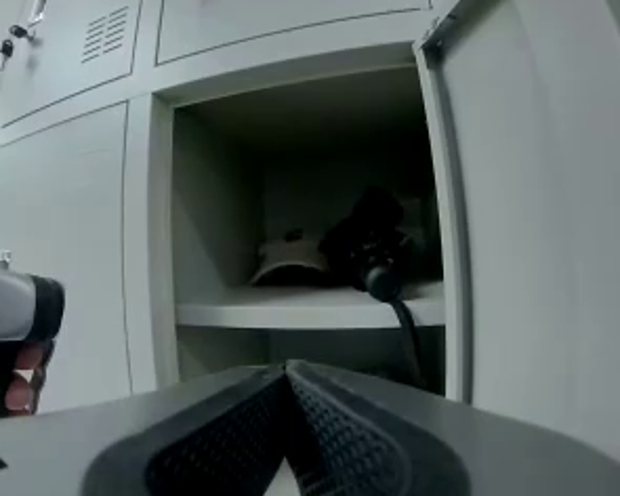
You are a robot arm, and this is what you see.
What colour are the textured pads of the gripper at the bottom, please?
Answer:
The textured gripper pads are black.
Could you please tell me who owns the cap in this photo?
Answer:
Sorry, the photo can't show that.
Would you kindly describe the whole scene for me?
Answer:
The photo looks into an open locker compartment with a pale cap and a dark object with a hanging strap on its shelf. Dark textured gripper jaws are at the bottom, and part of a hand is visible at the left edge. Other closed locker doors surround the opening.
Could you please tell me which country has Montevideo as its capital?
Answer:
Uruguay.
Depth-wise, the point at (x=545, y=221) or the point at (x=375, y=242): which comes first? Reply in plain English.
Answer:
The point at (x=545, y=221) is nearer the lens.
